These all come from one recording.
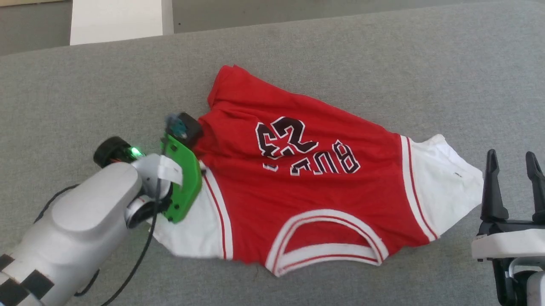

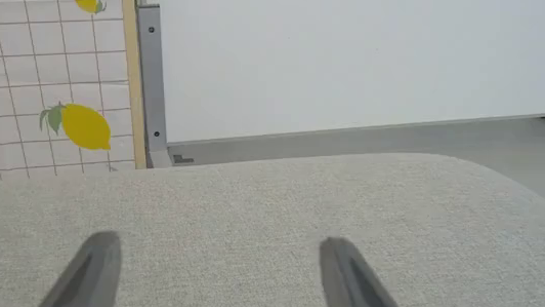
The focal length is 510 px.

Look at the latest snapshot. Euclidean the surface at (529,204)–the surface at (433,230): 10.7 centimeters
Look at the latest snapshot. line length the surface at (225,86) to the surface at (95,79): 33.9 centimeters
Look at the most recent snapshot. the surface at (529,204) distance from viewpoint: 41.9 centimeters
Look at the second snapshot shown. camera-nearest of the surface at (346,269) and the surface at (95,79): the surface at (346,269)
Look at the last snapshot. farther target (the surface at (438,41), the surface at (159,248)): the surface at (438,41)
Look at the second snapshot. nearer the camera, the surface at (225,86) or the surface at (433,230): the surface at (433,230)
